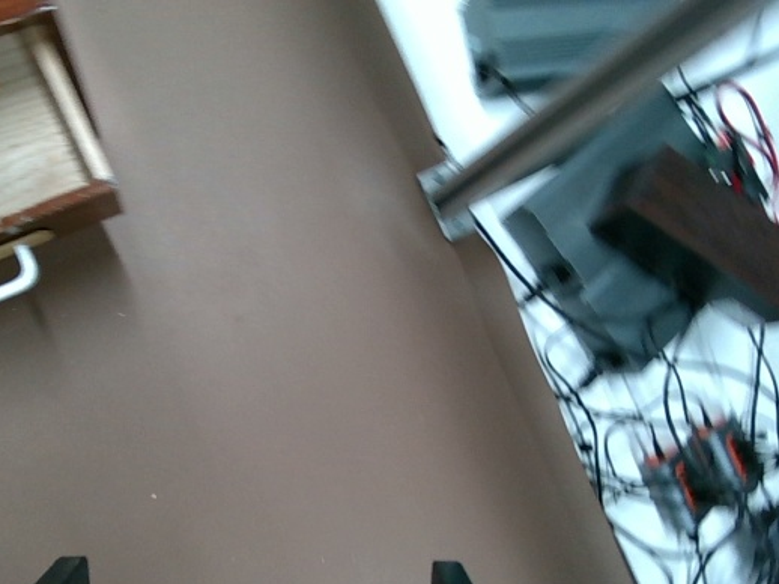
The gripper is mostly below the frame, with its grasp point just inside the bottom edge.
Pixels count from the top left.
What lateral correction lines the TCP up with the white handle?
7.7 inches to the left
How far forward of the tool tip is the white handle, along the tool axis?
11.1 inches
